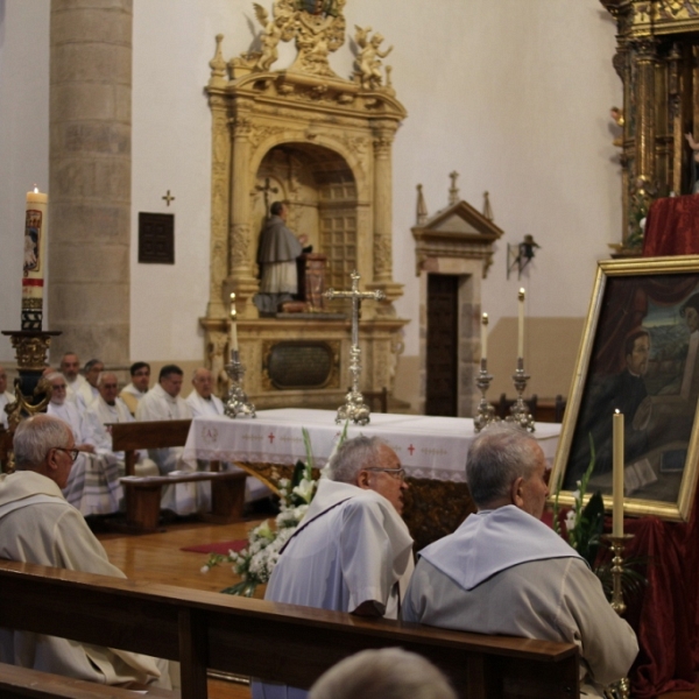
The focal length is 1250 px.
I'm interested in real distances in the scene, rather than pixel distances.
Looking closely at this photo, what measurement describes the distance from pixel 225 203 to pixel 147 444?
512 cm

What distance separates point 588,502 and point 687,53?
3.82 meters

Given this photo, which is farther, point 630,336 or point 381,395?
point 381,395

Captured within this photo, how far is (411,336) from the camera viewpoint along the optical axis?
1648 cm

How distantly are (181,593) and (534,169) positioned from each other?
15.1m

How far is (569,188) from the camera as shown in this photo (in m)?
17.9

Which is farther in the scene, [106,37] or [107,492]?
[106,37]

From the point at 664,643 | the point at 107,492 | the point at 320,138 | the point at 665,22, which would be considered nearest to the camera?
the point at 664,643

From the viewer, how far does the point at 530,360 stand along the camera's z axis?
707 inches

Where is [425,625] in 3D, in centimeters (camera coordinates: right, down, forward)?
(19, 67, 306)

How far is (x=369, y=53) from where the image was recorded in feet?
50.8

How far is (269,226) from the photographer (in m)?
15.0

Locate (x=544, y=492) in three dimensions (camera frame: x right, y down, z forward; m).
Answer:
(0.53, 0.39, 3.38)

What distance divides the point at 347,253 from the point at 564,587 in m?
13.1

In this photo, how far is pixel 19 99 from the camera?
531 inches

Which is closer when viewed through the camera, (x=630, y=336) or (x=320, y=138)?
(x=630, y=336)

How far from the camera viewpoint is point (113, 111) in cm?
1285

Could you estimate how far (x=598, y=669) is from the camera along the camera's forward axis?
3162mm

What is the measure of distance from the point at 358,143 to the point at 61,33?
4253 mm

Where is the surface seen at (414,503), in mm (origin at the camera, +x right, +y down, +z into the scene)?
(394, 941, 7629)

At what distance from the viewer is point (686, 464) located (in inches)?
209

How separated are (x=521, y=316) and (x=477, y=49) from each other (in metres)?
11.1

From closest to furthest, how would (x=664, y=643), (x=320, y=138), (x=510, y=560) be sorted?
(x=510, y=560)
(x=664, y=643)
(x=320, y=138)
